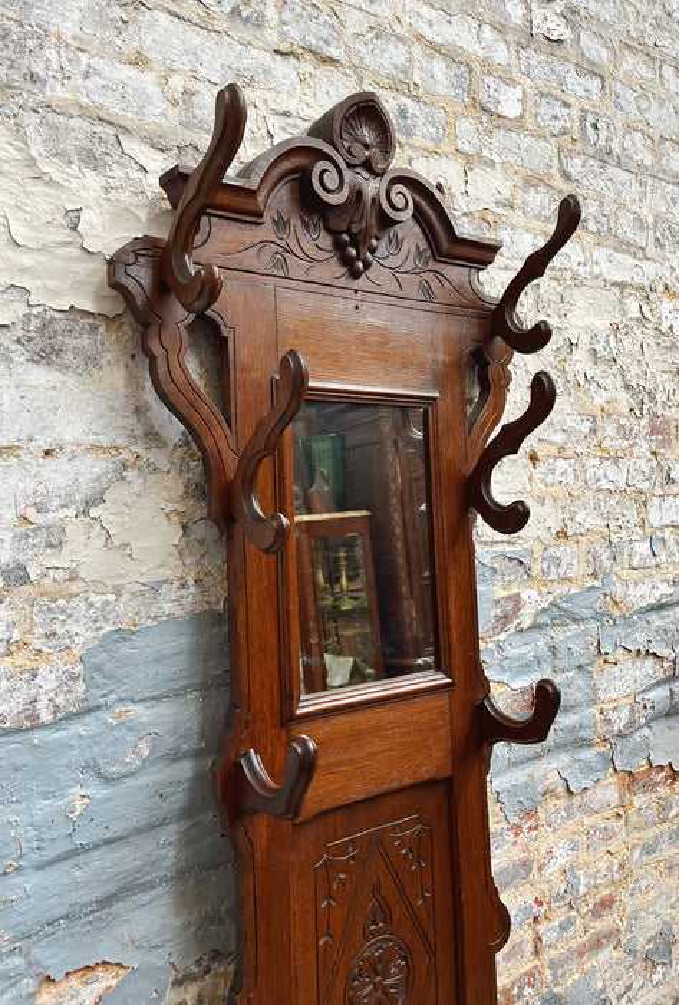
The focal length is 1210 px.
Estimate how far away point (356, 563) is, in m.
1.636
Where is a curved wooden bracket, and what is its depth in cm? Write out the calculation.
Location: (198, 201)
Edges: (181, 302), (233, 83)
Size in pixels = √((233 − 181)² + (302 − 83)²) = 225 px
Real size ≈ 26.2 cm
Depth = focal length × real size / size in pixels = 1210 × 26.2 / 225 = 140.9 cm
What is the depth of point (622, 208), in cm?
211.5
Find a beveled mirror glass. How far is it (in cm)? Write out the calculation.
Location: (362, 544)
Edges: (359, 404), (365, 682)
Size in pixels = √((365 − 359)² + (682 − 404)²) = 278 px
Real size ≈ 37.8 cm
Depth = focal length × real size / size in pixels = 1210 × 37.8 / 278 = 164.5 cm
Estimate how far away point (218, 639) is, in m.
1.558
